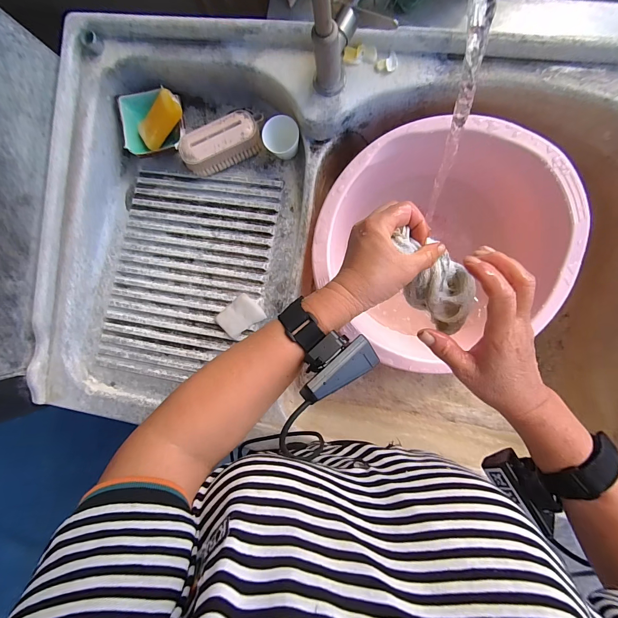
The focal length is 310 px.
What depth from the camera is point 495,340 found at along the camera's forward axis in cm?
26.0

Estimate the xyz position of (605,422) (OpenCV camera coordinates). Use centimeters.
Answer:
(40.1, 15.3, 42.3)

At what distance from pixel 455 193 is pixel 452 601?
20.01 inches

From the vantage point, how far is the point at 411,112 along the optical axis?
0.438 m

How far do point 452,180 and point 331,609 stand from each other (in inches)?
21.05

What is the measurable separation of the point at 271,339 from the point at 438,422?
1.277ft

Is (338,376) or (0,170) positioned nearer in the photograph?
(338,376)

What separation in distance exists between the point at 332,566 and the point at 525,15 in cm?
165.9

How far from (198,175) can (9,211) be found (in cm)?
25.1

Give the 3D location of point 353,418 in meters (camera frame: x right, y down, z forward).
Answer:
(0.070, 0.174, 0.496)

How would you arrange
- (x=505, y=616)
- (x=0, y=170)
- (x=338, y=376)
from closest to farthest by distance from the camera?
(x=505, y=616) < (x=338, y=376) < (x=0, y=170)

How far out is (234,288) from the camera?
0.476 metres

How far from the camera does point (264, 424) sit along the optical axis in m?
0.440

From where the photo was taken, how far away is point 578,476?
10.24 inches

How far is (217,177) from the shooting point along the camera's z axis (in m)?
0.498

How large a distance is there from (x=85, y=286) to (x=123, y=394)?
0.180 meters

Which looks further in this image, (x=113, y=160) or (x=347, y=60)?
(x=113, y=160)

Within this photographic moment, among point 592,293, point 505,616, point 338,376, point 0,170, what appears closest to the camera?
point 505,616

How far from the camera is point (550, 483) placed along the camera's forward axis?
27.6 cm

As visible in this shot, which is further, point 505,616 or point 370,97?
point 370,97

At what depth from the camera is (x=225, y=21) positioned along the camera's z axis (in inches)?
15.95

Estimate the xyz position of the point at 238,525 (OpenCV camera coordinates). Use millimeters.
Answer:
(-42, 129, 186)

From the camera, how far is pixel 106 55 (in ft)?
1.477
